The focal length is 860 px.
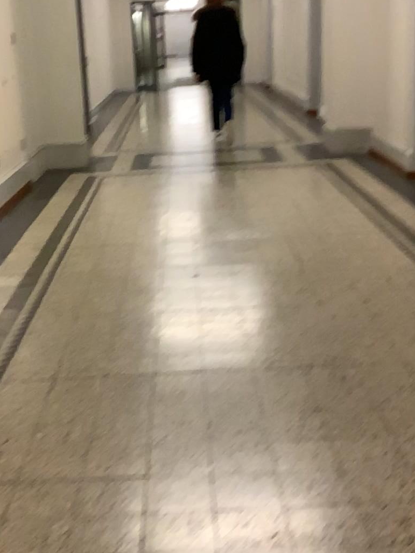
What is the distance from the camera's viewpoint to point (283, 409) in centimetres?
310

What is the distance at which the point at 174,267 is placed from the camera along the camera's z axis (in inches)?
192

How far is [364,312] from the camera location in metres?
4.05

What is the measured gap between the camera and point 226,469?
2.70 meters

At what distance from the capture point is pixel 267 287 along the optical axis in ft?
14.7

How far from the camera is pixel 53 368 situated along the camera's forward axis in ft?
11.6

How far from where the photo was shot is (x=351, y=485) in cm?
259

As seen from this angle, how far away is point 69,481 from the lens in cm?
266
